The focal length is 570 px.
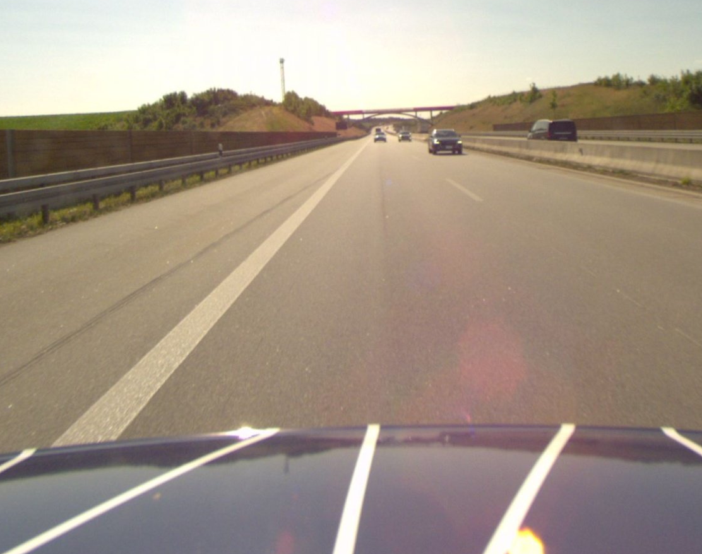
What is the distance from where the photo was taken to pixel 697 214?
992cm

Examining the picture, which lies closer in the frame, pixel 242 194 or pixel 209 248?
pixel 209 248

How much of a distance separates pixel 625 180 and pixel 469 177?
4.76 meters

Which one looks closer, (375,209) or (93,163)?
(375,209)

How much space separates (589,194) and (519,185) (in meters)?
2.73

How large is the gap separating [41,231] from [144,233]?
1927 millimetres

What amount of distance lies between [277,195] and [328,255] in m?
7.84

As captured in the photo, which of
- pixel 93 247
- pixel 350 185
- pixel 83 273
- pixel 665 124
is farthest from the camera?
pixel 665 124

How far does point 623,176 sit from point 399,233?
10173mm

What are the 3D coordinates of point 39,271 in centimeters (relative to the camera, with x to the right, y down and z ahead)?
(-402, -13, 781)

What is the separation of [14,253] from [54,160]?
6005mm

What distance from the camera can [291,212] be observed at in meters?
12.2

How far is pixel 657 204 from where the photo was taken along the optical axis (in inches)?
440

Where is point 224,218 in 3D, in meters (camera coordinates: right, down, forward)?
(-2.54, -1.21, 11.77)

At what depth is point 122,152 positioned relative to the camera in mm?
17582

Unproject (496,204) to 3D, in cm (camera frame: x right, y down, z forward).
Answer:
(314, -154, 1218)

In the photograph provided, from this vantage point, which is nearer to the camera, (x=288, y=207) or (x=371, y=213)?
(x=371, y=213)

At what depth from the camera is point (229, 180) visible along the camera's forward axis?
20790mm

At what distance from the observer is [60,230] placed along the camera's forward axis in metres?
11.1

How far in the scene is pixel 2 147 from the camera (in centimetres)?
1209

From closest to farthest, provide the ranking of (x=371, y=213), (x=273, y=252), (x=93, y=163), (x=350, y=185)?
(x=273, y=252) → (x=371, y=213) → (x=93, y=163) → (x=350, y=185)

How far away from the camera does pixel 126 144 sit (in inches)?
700

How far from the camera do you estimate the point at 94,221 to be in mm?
11886
